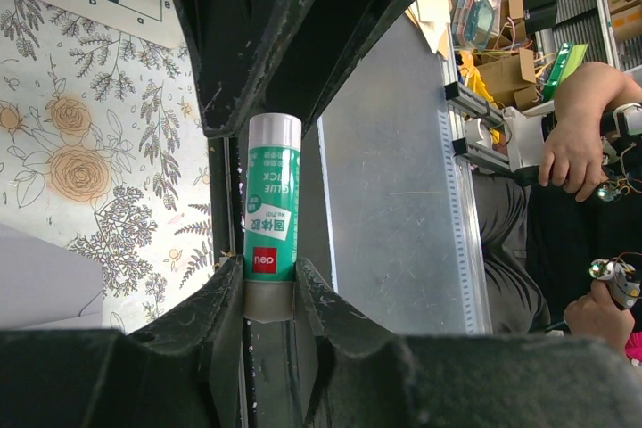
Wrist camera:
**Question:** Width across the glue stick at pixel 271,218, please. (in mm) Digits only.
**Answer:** 18

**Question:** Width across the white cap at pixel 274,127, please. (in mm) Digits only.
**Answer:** 10

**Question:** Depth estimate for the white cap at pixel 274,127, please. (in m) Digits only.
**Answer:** 0.122

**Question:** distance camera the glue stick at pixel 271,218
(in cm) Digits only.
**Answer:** 12.8

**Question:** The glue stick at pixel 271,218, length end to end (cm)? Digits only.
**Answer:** 7.2

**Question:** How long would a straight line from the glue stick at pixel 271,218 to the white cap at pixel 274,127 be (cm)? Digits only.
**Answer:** 2.9

